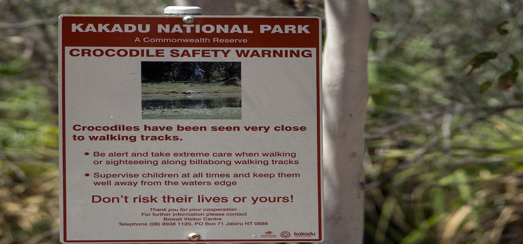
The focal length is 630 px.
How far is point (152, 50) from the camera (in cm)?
108.4
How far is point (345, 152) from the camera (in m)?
1.259
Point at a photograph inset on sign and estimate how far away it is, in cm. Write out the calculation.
Position in the image: (191, 90)
Edge pixels: (142, 90), (241, 90)
Apparent span = 241 − 142 = 99 px
Real span ≈ 17.0 cm
Distance = focal length × real span / apparent span = 630 × 17.0 / 99 = 108.2 cm
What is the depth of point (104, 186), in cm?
108.1
